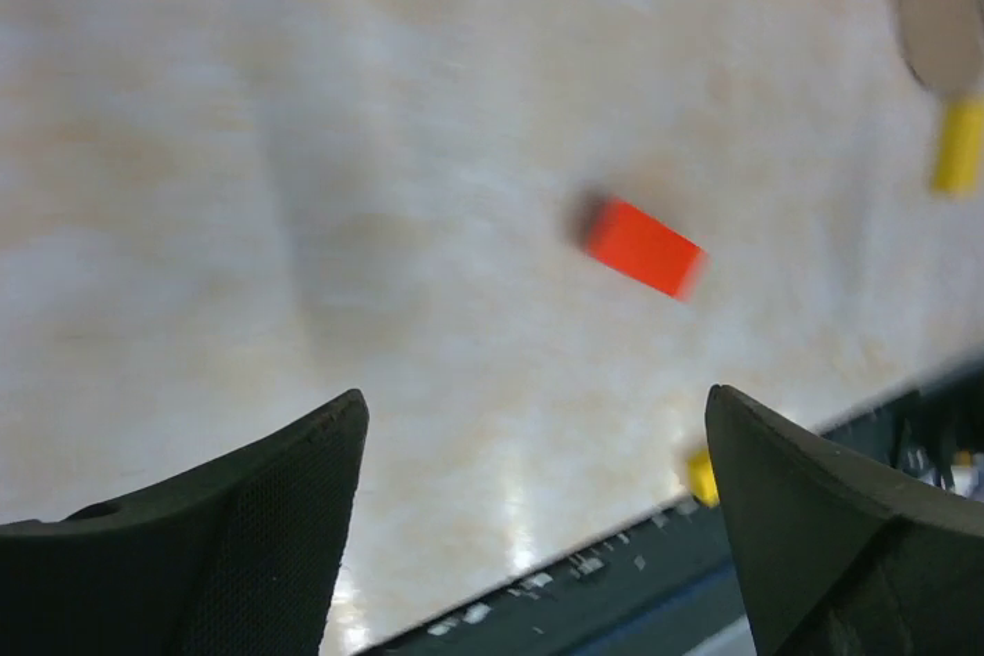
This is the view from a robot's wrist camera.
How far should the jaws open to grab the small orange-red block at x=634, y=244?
2.3 centimeters wide.
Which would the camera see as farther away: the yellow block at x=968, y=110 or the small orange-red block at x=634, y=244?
The yellow block sits farther back.
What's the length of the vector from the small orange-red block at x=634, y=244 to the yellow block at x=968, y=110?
They're about 23.1 centimeters apart.
